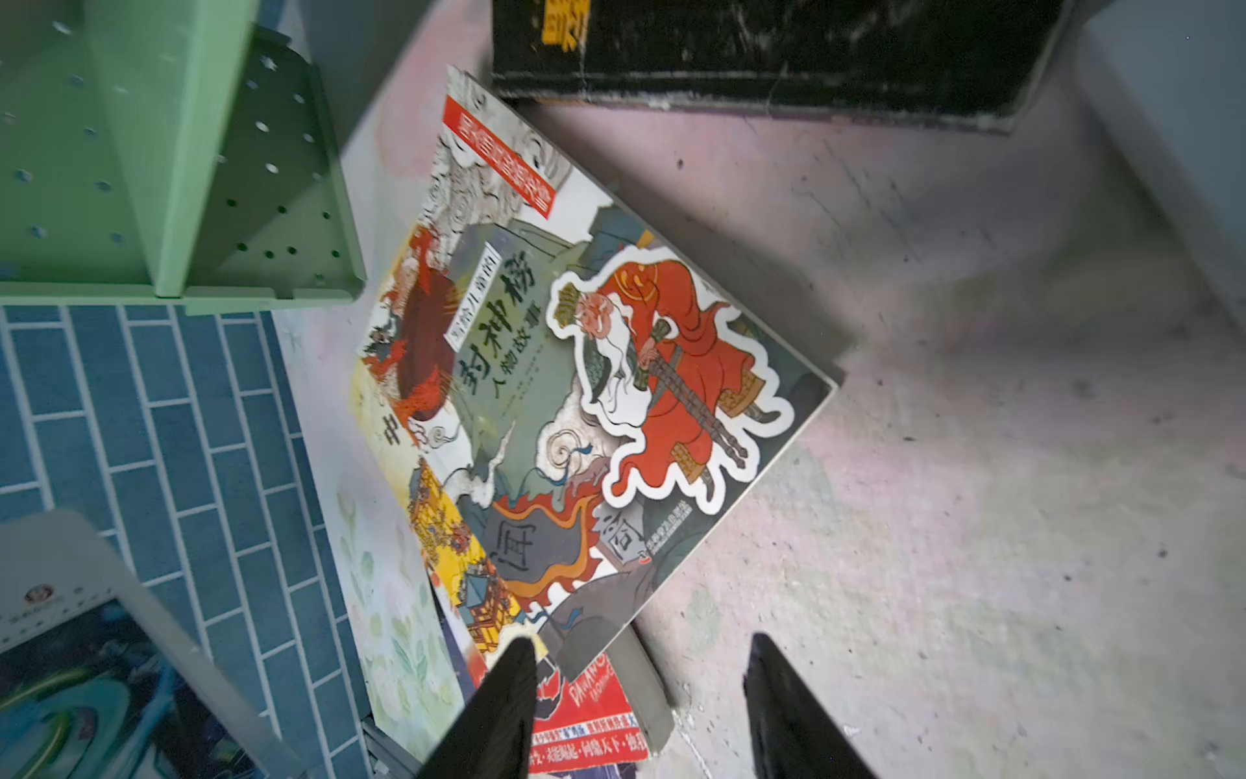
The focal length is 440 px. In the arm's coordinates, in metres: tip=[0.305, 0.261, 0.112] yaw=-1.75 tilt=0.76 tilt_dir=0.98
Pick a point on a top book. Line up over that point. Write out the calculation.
Top book: pixel (577, 393)
Going straight down, the gripper lands at: (799, 506)
Error right in the picture ≈ -0.088 m
Error up in the picture ≈ 0.036 m
Picture right, in the arm's axes = (cos(yaw), sin(yaw)) = (cos(-1.75), sin(-1.75)) = (-0.178, -0.984)
Picture up, in the arm's axes = (-sin(yaw), cos(yaw)) = (0.984, -0.178)
Move = error right × picture right + error up × picture up = -0.088 × (-0.178, -0.984) + 0.036 × (0.984, -0.178) = (0.051, 0.080) m
New position = tip + move = (0.305, 0.261) + (0.051, 0.080) = (0.356, 0.341) m
Length of the move = √(0.051² + 0.080²) = 0.095 m
Lined up before the move (within 0.02 m)? 0.095 ≥ 0.02, so no
